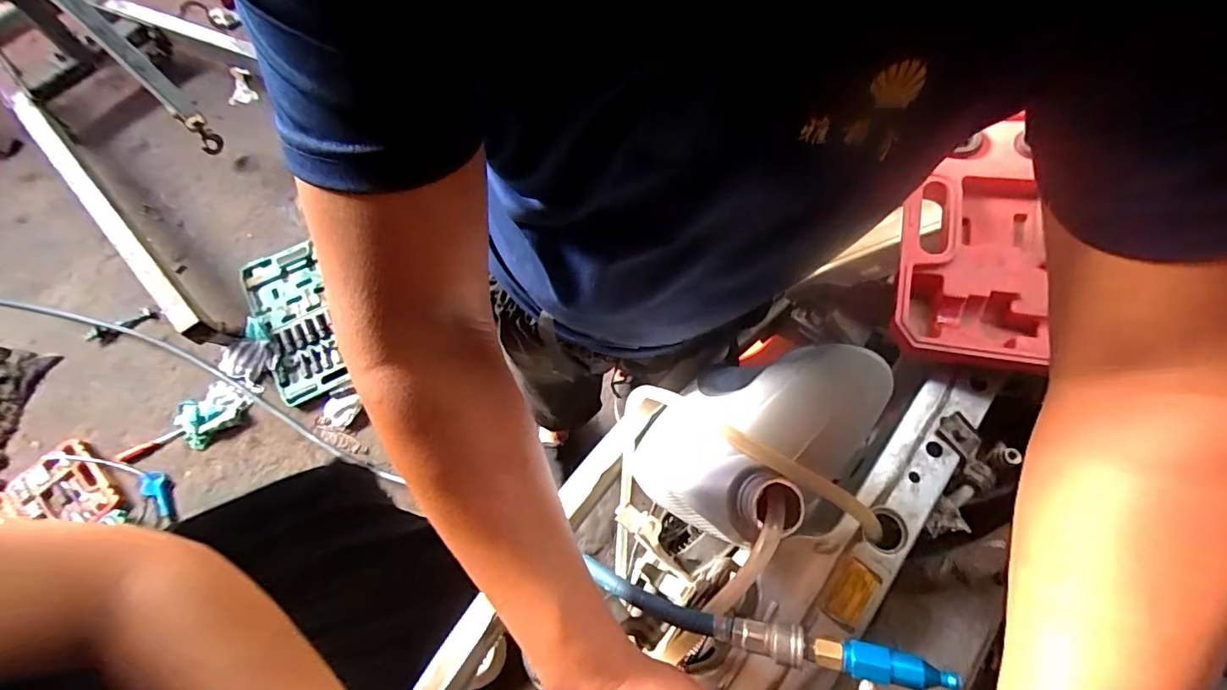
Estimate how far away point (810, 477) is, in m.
0.423
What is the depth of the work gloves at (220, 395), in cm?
151.6
